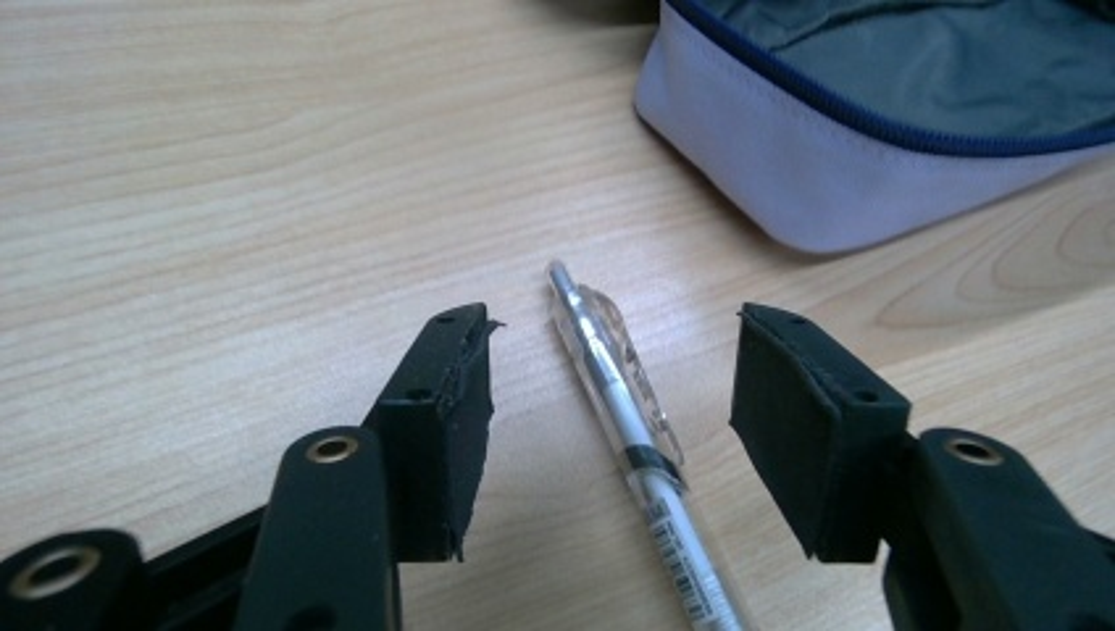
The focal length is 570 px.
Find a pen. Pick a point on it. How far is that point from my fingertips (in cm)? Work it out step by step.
Where the fingertips would meet: pixel (606, 353), depth ≈ 11.4 cm
Pen: pixel (587, 314), depth ≈ 14.2 cm
Forward = object depth − fingertip depth = 14.2 − 11.4 = 2.8 cm
Right of the fingertips ≈ -0.2 cm
Down from the fingertips ≈ -0.8 cm
Total distance = √(forward² + right² + down²) = √(2.8² + (-0.2)² + (-0.8)²) = 2.9 cm
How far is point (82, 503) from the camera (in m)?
0.118
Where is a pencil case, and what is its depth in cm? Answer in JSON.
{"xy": [866, 114], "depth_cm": 12.8}
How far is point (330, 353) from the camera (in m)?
0.141
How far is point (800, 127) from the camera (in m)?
0.138
